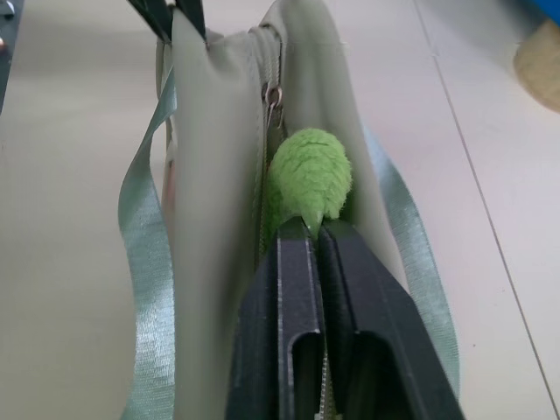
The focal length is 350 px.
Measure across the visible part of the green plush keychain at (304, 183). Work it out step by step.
Real size ≈ 2.6 cm
Opposite edges: (267, 182), (352, 185)
Apparent size = √((352 - 267)² + (185 - 182)²) = 85 px
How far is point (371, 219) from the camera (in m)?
0.096
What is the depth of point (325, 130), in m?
0.113
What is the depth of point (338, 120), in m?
0.115
